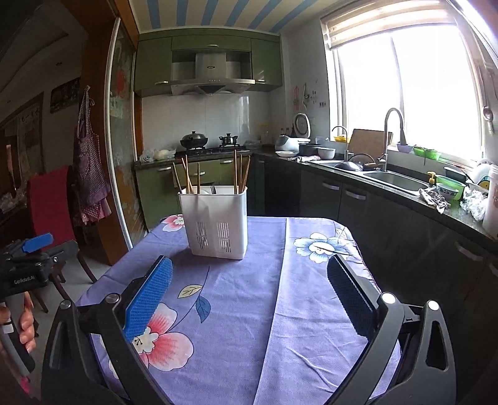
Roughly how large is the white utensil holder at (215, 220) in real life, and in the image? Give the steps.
True span ≈ 14.2 cm
Edge pixels: (184, 223), (247, 222)
Span in the image = √((247 - 184)² + (223 - 222)²) = 63 px
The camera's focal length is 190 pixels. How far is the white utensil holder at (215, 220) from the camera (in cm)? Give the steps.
Depth = focal length · true span / span in the image = 190 · 14.2 / 63 = 42.8 cm
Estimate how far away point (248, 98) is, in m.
2.341
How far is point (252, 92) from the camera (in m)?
2.330
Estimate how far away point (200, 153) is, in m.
1.996
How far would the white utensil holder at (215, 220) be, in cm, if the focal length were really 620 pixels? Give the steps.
Depth = focal length · true span / span in the image = 620 · 14.2 / 63 = 139.7 cm
